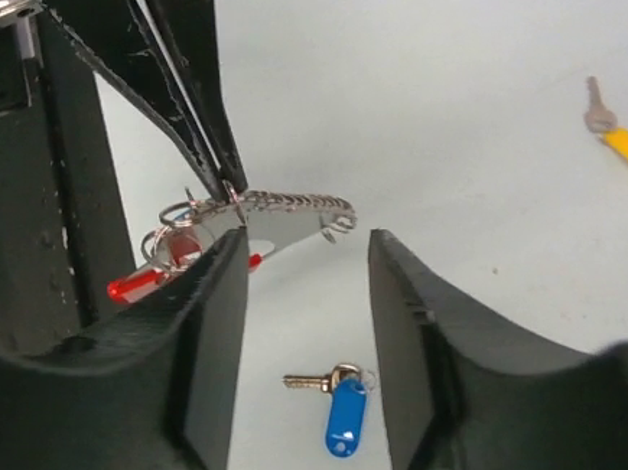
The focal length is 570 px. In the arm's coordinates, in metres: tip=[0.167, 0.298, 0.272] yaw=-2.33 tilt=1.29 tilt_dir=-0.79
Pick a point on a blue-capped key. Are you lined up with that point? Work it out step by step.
Blue-capped key: pixel (350, 398)
Spot straight below the gripper: (279, 344)
Offset right in the picture: about 0.046 m
Offset up in the picture: about -0.034 m
Picture right, in the arm's axes = (cos(yaw), sin(yaw)) = (cos(-2.33), sin(-2.33)) = (-0.688, -0.725)
Picture up, in the arm's axes = (-sin(yaw), cos(yaw)) = (0.725, -0.688)
Move = offset right * picture right + offset up * picture up = 0.046 * (-0.688, -0.725) + (-0.034) * (0.725, -0.688) = (-0.056, -0.010) m
New position = tip + move = (0.167, 0.298) + (-0.056, -0.010) = (0.111, 0.288) m
Distance to move = sqrt((-0.056)^2 + (-0.010)^2) = 0.057 m
Lined up (within 0.02 m)? 0.057 >= 0.02, so no
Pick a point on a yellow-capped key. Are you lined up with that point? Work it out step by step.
Yellow-capped key: pixel (621, 142)
Spot straight below the gripper: (279, 344)
Offset right in the picture: about 0.269 m
Offset up in the picture: about 0.155 m
Picture right, in the arm's axes = (cos(yaw), sin(yaw)) = (cos(-2.33), sin(-2.33)) = (-0.688, -0.725)
Picture up, in the arm's axes = (-sin(yaw), cos(yaw)) = (0.725, -0.688)
Move = offset right * picture right + offset up * picture up = 0.269 * (-0.688, -0.725) + 0.155 * (0.725, -0.688) = (-0.073, -0.302) m
New position = tip + move = (0.167, 0.298) + (-0.073, -0.302) = (0.094, -0.004) m
Distance to move = sqrt((-0.073)^2 + (-0.302)^2) = 0.311 m
Lined up (within 0.02 m)? 0.311 >= 0.02, so no
